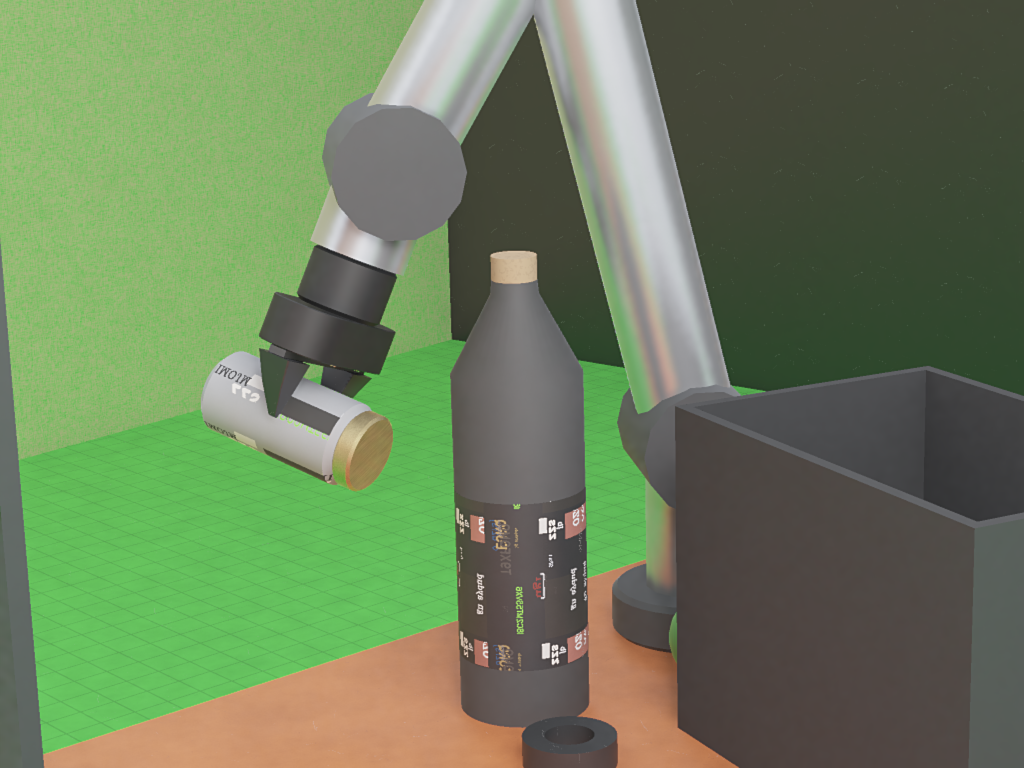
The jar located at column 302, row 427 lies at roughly 1.51m from the camera.
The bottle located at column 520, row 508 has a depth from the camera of 1.42m.
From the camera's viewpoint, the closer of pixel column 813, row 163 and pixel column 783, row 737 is pixel column 783, row 737.
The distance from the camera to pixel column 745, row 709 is 1.37m.
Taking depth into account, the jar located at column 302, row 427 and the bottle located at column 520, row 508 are 0.18m apart.
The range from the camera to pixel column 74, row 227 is 4.42m.
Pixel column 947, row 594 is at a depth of 1.16m.
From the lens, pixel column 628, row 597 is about 1.60m away.
